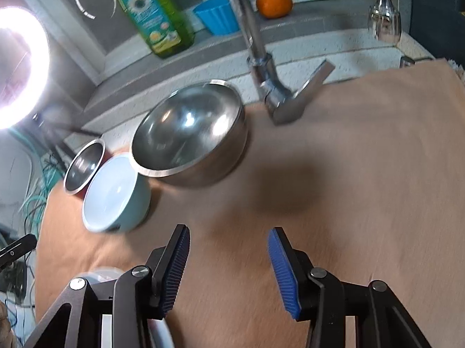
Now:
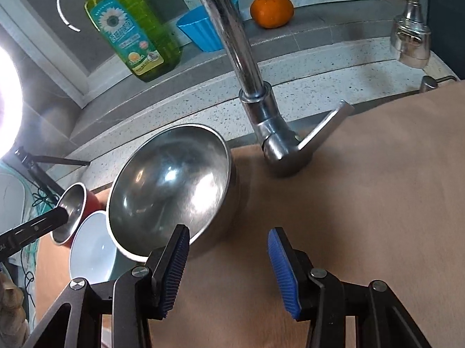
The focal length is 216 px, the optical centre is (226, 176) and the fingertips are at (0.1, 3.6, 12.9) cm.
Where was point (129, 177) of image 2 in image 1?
[152, 121]
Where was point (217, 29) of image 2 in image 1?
[233, 8]
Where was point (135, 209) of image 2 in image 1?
[156, 145]
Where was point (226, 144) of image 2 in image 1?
[238, 95]
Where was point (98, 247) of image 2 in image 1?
[113, 192]
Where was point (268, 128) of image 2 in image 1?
[269, 86]
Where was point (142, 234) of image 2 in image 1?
[162, 164]
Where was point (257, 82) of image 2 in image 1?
[261, 49]
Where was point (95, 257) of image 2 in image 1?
[109, 201]
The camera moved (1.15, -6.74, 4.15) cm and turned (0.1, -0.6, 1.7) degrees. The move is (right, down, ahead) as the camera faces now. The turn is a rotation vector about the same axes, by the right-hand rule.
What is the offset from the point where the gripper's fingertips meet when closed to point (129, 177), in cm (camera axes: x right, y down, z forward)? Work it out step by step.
Same point in image 1: (152, 121)
Lens distortion: too large to triangulate
Depth by eye: about 22.9 cm
Right of the camera: about -11.2 cm
Down from the camera: about 0.1 cm
Offset = (right, down, depth) - fingertips = (-11.2, 0.1, 22.9) - (0.1, 3.6, 12.9) = (-11.3, -3.5, 10.0) cm
Would the fingertips close on that exact spot? no
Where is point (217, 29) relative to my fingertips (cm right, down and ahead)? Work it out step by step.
Same point in image 1: (233, 8)
Lens distortion: too large to triangulate
Depth by eye: about 14.2 cm
Right of the camera: about -0.8 cm
Down from the camera: about -11.6 cm
Offset = (right, down, depth) - fingertips = (-0.8, -11.6, 14.2) - (0.1, 3.6, 12.9) = (-0.9, -15.2, 1.3) cm
Would the fingertips close on that exact spot? no
